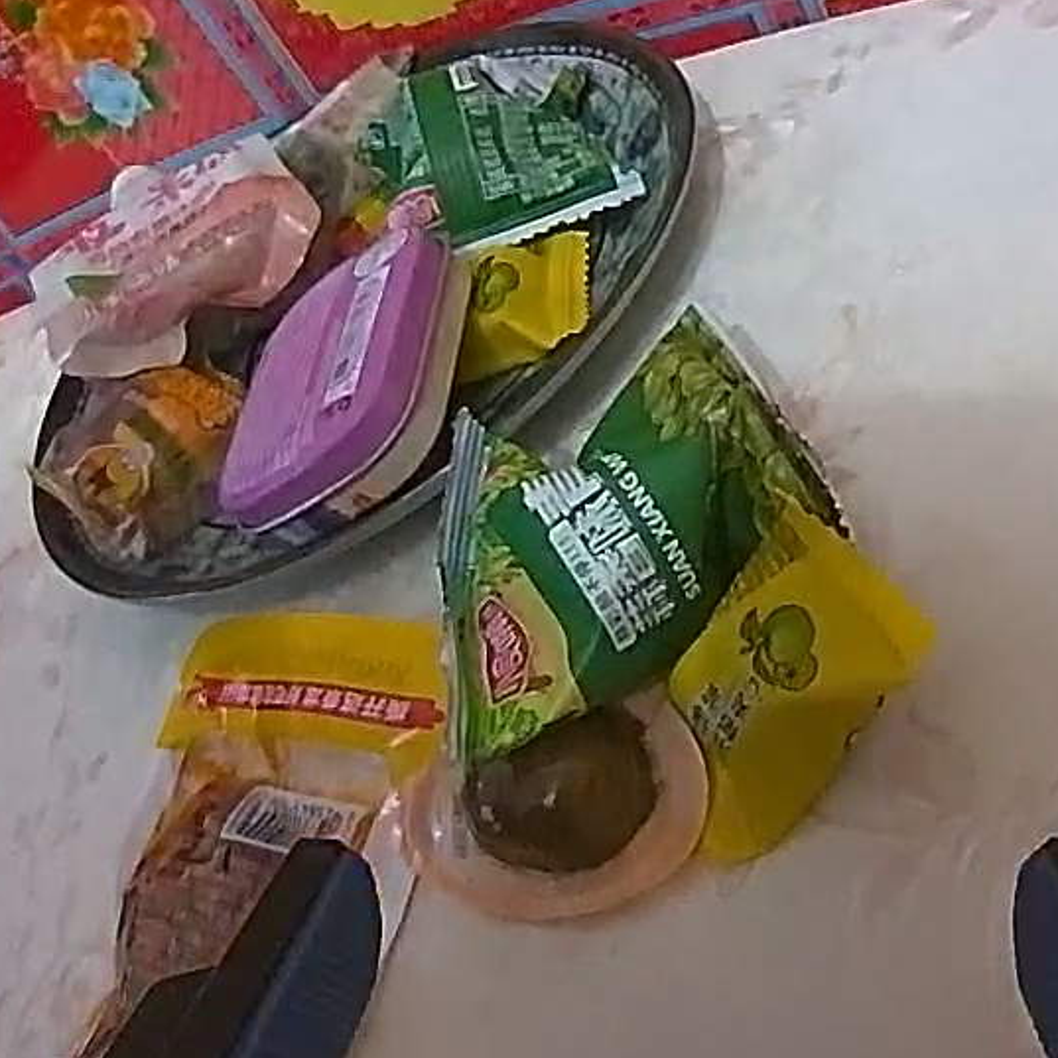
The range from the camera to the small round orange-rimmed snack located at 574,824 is 16.3 cm.
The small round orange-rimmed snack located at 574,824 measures 2.6 cm across.
